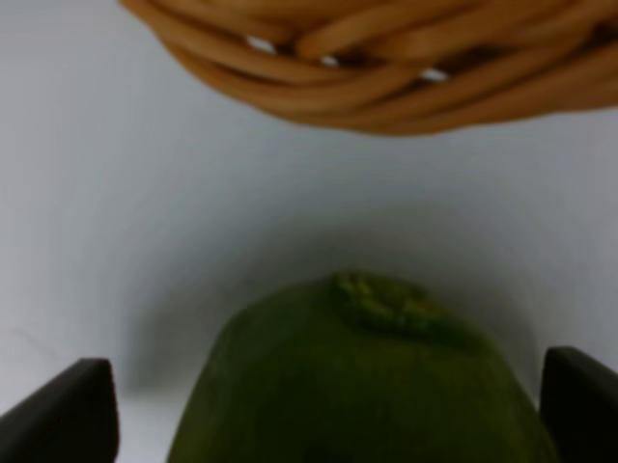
From this vantage point, how far off is pixel column 574, row 155?
A) 126 mm
B) 248 mm
C) 488 mm
-> A
Tell me if pixel column 184, row 77 is beyond 60 mm from the camera.
A) Yes
B) No
-> A
Checking: how far is pixel column 26, row 215 from my camera right now?
A) 69 mm
B) 131 mm
-> B
Report the depth value at pixel column 221, row 139.
A) 226 mm
B) 127 mm
-> B
If I'm looking through this camera, how far away is pixel column 38, row 368?
A) 136 mm
B) 230 mm
C) 47 mm
D) 80 mm
-> A
Tell me how far into the scene pixel column 404, row 180 sits, measured from the camera.
A) 76 mm
B) 45 mm
C) 128 mm
-> C
Please compute the straight-line distance between pixel column 404, row 180 and pixel column 221, row 139.
A) 41 mm
B) 77 mm
-> A
